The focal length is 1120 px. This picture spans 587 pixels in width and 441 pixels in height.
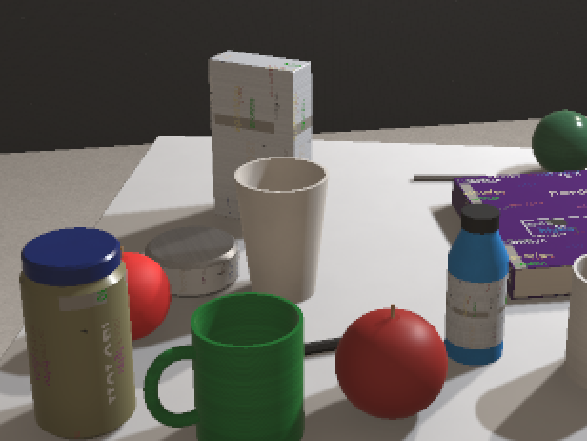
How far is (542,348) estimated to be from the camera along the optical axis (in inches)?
36.10

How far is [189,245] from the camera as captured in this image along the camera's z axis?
102.6 centimetres

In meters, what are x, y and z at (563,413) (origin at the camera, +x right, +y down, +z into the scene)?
(0.201, 0.144, 0.832)

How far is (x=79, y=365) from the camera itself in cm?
78.4

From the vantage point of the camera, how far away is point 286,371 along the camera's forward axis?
770mm

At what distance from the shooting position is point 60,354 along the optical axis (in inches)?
30.70

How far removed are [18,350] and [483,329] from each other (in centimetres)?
37.8

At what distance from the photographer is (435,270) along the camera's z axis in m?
1.049

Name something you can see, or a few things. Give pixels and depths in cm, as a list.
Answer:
- box [256,117]: 110.4 cm
- mug [241,378]: 75.9 cm
- book [553,226]: 106.3 cm

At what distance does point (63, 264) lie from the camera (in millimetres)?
761

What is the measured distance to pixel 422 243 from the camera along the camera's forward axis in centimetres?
110.3

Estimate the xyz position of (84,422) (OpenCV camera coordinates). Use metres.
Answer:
(-0.146, 0.142, 0.803)
